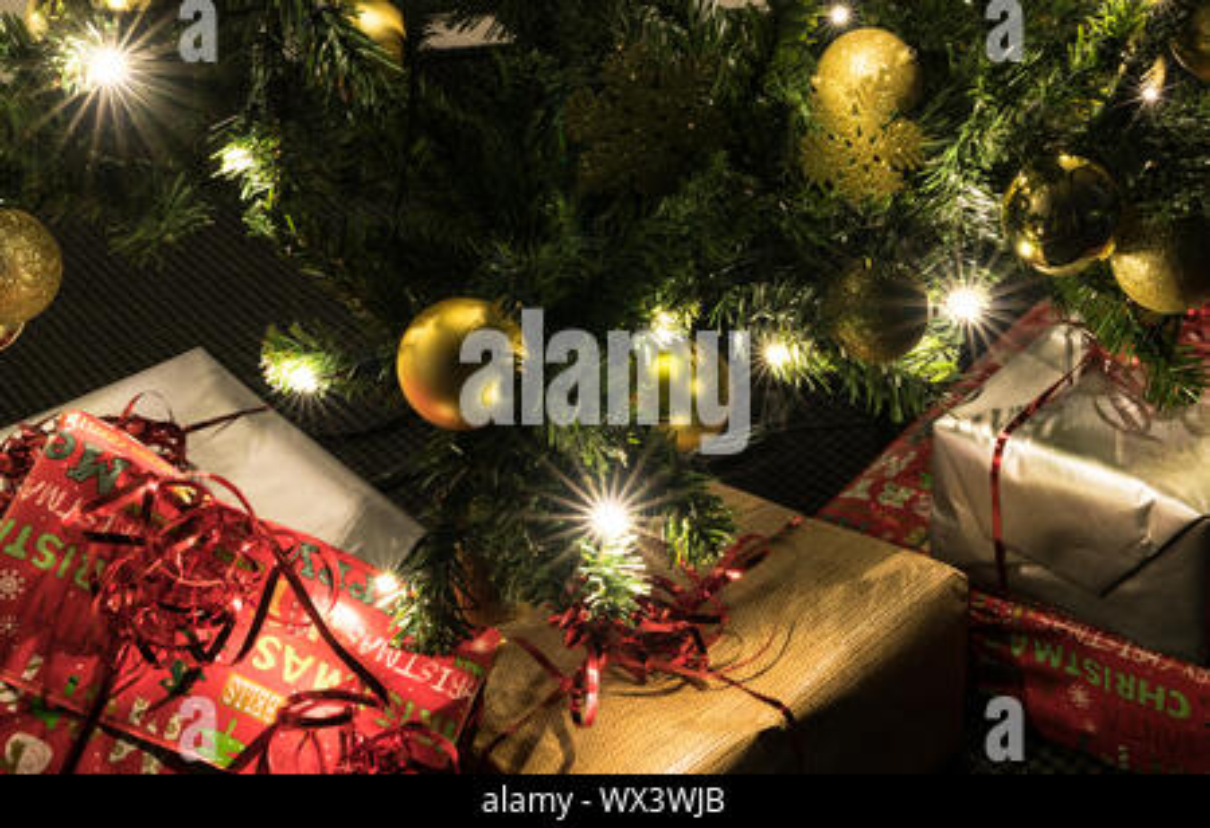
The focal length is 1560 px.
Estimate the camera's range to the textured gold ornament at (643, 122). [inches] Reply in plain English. The textured gold ornament at (643, 122) lies at roughly 32.2 inches from the camera.
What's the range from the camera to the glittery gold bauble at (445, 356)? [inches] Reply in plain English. The range from the camera to the glittery gold bauble at (445, 356) is 29.4 inches.
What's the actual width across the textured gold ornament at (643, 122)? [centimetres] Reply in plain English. The textured gold ornament at (643, 122) is roughly 9.5 centimetres across.
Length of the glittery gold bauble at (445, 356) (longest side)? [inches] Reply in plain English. Lengthwise, the glittery gold bauble at (445, 356) comes in at around 2.4 inches.
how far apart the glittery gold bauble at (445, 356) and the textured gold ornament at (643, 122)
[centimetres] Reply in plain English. The actual distance between the glittery gold bauble at (445, 356) and the textured gold ornament at (643, 122) is close to 17.4 centimetres.
